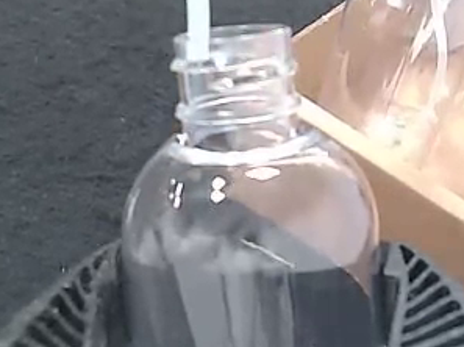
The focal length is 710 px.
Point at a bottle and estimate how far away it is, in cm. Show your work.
Location: (252, 224)
Edge pixels: (125, 277), (372, 274)
Size in pixels = √((372 − 125)² + (277 − 274)²) = 247 px
Real size ≈ 4.3 cm
Distance from the camera = focal length × real size ÷ size in pixels = 710 × 4.3 ÷ 247 = 12.4 cm
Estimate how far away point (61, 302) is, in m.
0.116
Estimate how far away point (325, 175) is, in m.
0.121
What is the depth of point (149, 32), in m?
0.315
